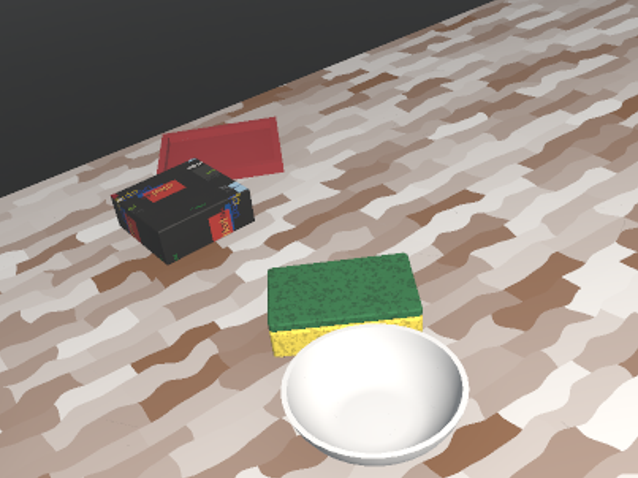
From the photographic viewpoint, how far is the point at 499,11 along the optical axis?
0.90 m

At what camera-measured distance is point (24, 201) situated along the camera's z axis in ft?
2.07

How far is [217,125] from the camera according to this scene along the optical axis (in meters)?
0.69

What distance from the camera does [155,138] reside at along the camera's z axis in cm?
71.1

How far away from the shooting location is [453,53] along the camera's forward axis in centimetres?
80.9

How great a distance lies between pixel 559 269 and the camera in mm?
477

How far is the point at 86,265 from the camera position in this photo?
53.5 cm

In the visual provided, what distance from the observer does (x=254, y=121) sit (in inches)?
27.31
